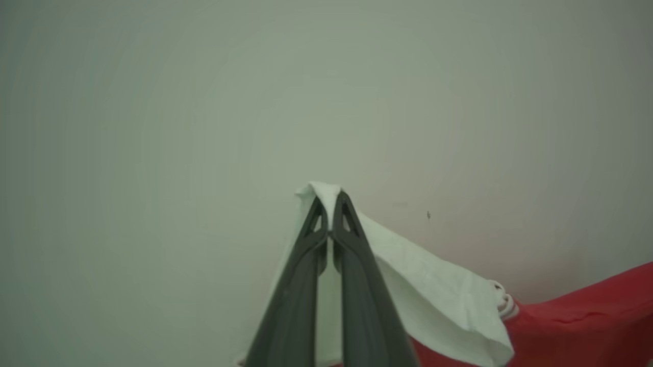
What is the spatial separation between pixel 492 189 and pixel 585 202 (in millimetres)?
168

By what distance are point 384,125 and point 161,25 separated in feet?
0.807

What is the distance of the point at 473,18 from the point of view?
28.1 centimetres

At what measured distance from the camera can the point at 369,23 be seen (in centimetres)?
26.7

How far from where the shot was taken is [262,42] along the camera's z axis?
0.823 ft

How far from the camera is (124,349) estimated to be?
0.222 meters

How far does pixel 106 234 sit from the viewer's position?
20.4 cm

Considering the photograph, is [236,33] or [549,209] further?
[549,209]

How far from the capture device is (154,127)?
0.218m

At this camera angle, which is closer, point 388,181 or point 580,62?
point 388,181

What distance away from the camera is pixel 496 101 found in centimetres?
26.3

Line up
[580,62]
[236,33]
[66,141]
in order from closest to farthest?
1. [66,141]
2. [236,33]
3. [580,62]

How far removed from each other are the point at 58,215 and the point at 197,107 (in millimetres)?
149

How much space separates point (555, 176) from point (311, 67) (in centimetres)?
33.0

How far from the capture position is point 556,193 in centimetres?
30.4

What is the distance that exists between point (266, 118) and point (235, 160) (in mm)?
48

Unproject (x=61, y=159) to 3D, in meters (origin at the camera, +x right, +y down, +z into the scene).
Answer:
(-0.224, -0.029, 0.192)

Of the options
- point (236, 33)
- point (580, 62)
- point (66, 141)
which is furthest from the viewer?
point (580, 62)

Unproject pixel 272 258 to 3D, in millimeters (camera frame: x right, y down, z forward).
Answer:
(-54, 64, 239)

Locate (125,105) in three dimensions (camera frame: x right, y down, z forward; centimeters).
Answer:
(-19.4, -8.4, 22.5)

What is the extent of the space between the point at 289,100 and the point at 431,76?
0.155 meters

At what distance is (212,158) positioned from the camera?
0.213 m

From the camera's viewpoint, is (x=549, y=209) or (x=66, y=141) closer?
(x=66, y=141)
